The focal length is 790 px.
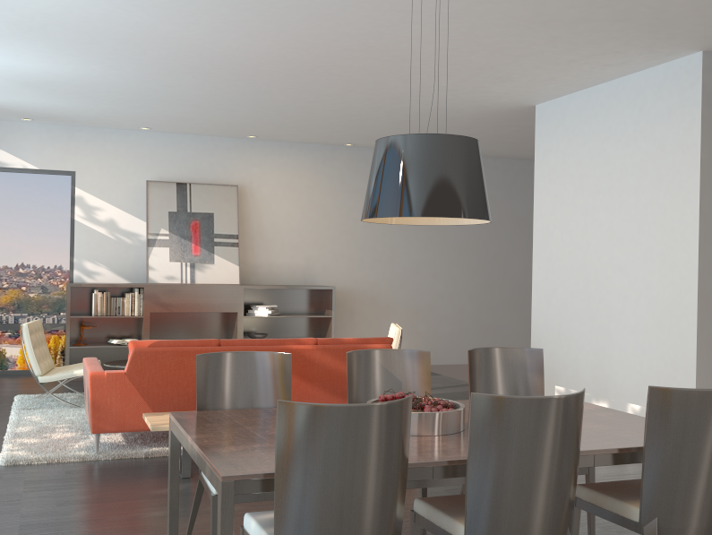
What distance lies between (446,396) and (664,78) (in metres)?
4.03

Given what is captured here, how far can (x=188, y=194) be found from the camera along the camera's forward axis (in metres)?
10.4

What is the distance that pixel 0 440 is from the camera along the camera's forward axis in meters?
6.12

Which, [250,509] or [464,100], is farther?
[464,100]

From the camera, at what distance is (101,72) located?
23.6 ft

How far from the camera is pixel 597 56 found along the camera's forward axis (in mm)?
6472

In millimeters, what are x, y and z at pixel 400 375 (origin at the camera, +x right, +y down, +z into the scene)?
(237, 572, 4232)

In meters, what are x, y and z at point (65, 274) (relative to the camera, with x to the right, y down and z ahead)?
(-3.70, 0.09, 10.02)

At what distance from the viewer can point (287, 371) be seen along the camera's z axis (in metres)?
3.93

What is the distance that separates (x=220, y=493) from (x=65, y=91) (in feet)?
21.4

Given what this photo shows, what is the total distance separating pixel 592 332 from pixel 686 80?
238 cm

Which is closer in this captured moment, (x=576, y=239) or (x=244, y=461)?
(x=244, y=461)

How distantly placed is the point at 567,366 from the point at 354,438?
5.71m

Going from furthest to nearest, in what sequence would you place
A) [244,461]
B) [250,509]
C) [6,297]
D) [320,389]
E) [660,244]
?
[6,297], [660,244], [320,389], [250,509], [244,461]

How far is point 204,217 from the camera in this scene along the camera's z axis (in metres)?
10.4

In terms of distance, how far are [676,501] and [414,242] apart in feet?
28.8

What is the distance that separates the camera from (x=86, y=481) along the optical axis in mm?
5016

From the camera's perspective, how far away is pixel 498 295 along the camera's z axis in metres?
12.3

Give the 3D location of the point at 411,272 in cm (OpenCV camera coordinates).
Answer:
(81, 8, 1172)

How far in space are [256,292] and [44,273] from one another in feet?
8.94

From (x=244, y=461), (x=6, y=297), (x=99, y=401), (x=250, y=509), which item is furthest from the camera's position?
(x=6, y=297)

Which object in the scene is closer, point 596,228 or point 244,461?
point 244,461

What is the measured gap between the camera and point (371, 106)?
28.0 ft
